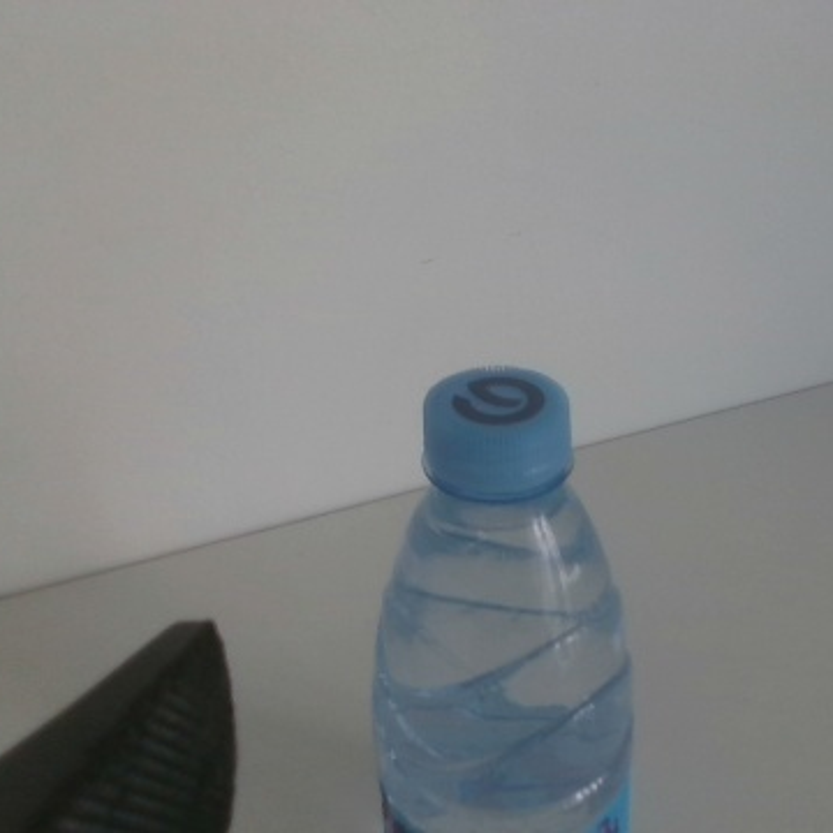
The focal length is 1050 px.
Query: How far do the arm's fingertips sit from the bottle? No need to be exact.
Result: Approximately 5 inches.
